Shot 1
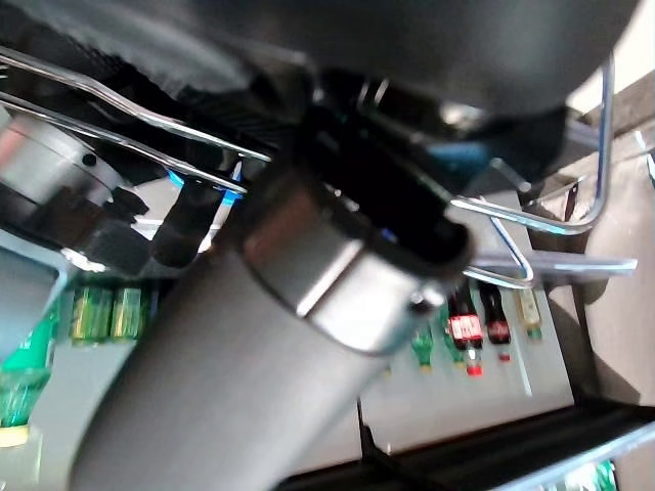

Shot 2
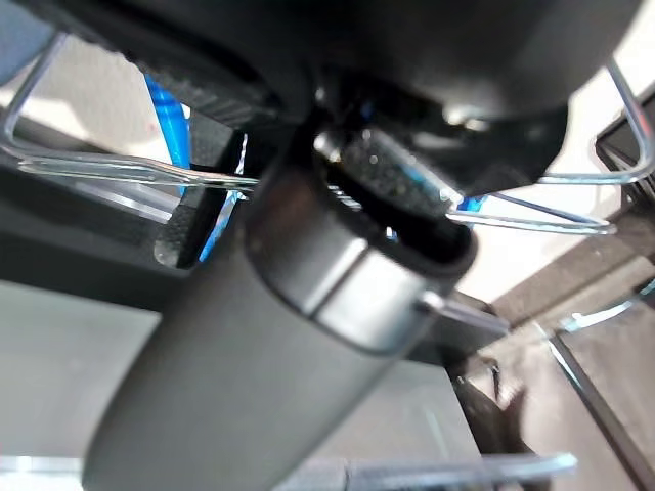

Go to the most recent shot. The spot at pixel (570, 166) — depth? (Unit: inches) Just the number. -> 31.5
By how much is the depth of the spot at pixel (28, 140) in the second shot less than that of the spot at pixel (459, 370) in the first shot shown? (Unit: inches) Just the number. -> 13.7
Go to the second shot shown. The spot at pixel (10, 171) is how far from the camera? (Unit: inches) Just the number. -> 18.9
